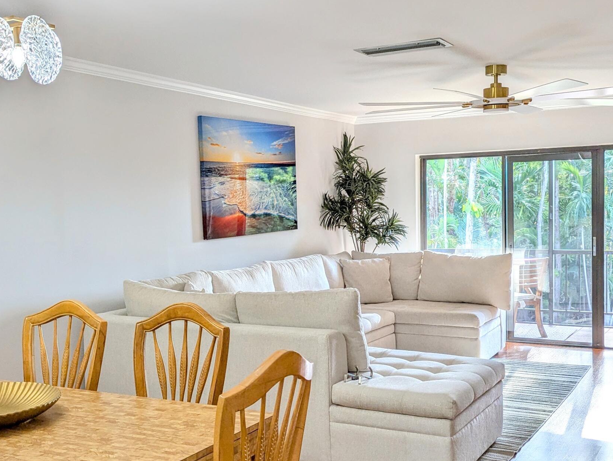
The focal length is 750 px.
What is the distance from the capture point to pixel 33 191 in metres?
4.55

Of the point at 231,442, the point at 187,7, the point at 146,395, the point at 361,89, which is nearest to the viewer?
the point at 231,442

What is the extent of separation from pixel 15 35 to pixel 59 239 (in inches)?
98.5

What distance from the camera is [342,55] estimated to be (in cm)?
487

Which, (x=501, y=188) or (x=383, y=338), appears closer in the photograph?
(x=383, y=338)

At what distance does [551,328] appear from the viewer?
295 inches

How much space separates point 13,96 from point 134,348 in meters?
2.28

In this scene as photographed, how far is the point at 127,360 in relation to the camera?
4455 mm

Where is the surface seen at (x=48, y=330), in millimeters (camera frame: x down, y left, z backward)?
(666, 1712, -4924)

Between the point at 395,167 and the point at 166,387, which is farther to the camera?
the point at 395,167

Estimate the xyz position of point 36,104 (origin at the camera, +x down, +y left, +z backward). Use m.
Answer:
(-0.77, 1.66, -4.59)

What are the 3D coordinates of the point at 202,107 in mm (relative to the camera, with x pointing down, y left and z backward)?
(-991, 834, -6029)

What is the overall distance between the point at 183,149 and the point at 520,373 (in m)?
3.27

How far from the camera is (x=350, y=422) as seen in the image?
3869mm

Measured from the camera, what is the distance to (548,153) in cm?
748

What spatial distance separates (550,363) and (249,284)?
109 inches

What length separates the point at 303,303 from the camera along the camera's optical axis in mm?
3993

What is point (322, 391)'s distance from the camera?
12.8 ft

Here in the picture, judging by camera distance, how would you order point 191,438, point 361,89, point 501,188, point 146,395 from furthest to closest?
point 501,188, point 361,89, point 146,395, point 191,438

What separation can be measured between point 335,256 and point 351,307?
3459mm

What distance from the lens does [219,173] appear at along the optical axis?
20.2 feet

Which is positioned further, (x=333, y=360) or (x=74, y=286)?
(x=74, y=286)

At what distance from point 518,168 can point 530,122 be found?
48 cm
